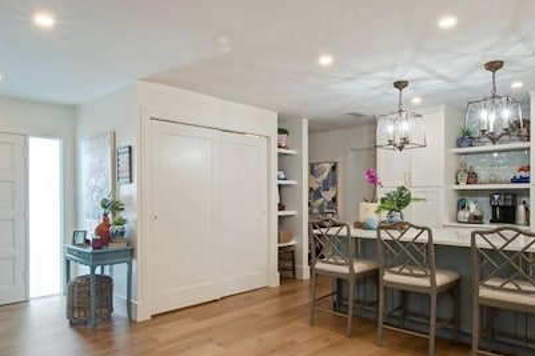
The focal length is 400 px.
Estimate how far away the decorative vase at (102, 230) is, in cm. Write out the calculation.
Endpoints: (102, 214), (102, 246)
Real span: about 32.1 cm
Span in the image = 246 - 214 = 32 px
Depth = focal length * real span / span in the image = 400 * 32.1 / 32 = 401.2 cm
